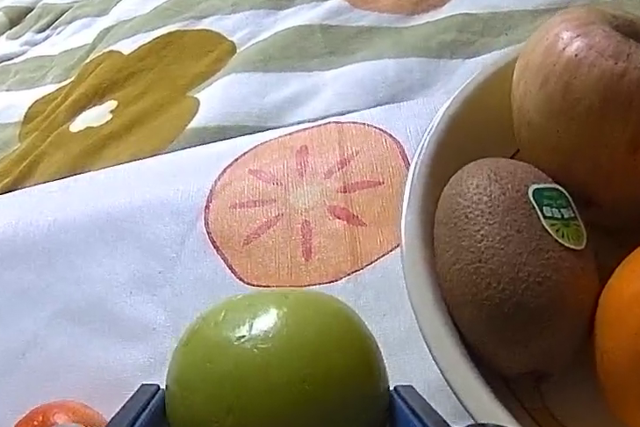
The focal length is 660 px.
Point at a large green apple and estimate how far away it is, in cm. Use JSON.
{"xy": [274, 387], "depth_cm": 12.1}
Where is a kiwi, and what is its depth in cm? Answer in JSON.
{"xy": [518, 292], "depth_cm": 15.4}
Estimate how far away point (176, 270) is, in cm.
24.0
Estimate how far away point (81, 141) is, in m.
0.611
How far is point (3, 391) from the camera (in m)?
0.225
